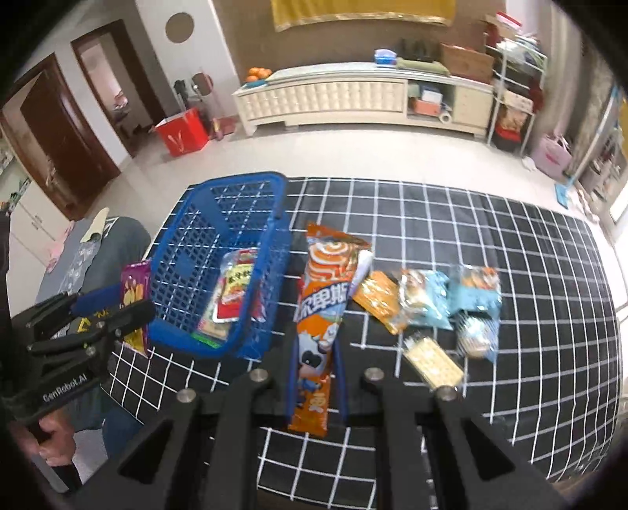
Of the two, point (324, 97) and point (230, 246), the one nearest the camera is point (230, 246).
Of the two, point (205, 124) and point (311, 168), the one nearest the camera is point (311, 168).
Of the two, point (278, 111) and point (131, 239), the one nearest the camera is point (131, 239).
Relative to the camera, point (186, 257) sits at a depth of 0.3 m.
